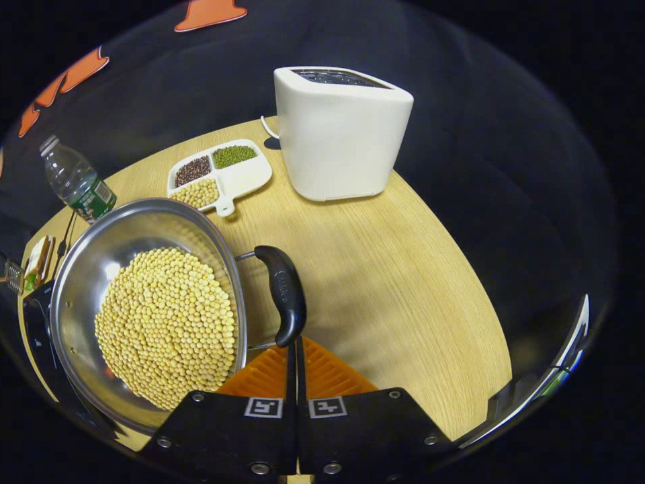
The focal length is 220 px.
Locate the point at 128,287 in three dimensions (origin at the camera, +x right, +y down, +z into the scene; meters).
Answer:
(-0.229, 0.061, 0.172)

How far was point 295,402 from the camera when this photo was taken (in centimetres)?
6.5

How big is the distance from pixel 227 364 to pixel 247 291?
85mm

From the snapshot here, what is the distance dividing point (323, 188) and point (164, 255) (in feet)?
0.669

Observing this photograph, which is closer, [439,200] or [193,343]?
[193,343]

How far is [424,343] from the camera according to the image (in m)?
0.180

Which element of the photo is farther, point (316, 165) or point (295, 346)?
point (316, 165)

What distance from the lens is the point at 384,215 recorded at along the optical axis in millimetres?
261

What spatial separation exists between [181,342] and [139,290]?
9.0cm

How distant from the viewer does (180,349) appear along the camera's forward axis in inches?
5.95

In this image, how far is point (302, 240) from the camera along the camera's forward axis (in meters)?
0.234

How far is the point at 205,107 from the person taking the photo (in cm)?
37.7

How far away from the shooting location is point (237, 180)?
268mm

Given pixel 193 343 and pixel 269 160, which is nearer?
pixel 193 343

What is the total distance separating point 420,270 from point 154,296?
0.298 metres

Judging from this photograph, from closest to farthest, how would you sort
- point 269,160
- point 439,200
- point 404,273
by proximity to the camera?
point 404,273
point 269,160
point 439,200

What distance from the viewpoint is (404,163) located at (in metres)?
0.691

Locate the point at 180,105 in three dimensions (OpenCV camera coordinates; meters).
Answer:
(-0.326, -0.387, 0.332)

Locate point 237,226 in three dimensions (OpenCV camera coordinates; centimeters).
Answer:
(-10.0, -2.1, 24.0)

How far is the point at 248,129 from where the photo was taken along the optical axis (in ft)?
1.225

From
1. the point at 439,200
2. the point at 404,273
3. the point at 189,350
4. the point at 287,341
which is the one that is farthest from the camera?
the point at 439,200

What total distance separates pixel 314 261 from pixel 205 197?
17.1 cm

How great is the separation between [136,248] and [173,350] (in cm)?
15.0
